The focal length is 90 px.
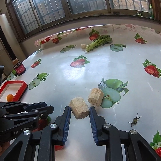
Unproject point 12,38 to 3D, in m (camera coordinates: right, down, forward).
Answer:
(-1.455, -0.946, 1.358)

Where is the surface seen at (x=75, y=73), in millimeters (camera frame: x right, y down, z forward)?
(-15, -23, 289)

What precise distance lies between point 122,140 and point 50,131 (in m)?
0.064

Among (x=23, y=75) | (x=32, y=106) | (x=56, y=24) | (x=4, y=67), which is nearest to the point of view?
(x=32, y=106)

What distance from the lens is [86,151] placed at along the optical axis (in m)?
0.122

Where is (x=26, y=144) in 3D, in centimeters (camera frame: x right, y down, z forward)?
(-4.1, 4.8, 4.4)

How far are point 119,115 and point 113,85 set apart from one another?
81 mm

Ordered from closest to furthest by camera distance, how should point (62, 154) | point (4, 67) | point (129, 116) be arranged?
point (62, 154), point (129, 116), point (4, 67)

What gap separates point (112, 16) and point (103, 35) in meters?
0.774

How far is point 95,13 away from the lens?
1.001 m

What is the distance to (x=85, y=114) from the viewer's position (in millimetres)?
123

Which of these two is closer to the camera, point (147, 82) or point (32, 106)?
point (32, 106)

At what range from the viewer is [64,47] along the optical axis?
51.0cm

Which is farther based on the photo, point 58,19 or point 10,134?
point 58,19

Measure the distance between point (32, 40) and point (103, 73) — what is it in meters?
1.899

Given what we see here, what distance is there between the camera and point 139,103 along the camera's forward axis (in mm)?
161

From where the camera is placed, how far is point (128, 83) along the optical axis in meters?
0.210

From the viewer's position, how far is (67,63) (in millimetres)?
349

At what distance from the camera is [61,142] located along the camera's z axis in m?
0.060

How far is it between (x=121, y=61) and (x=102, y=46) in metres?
0.155

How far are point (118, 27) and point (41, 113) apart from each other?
528 mm

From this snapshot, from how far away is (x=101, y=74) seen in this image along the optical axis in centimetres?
25.7

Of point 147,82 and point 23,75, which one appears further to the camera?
point 23,75
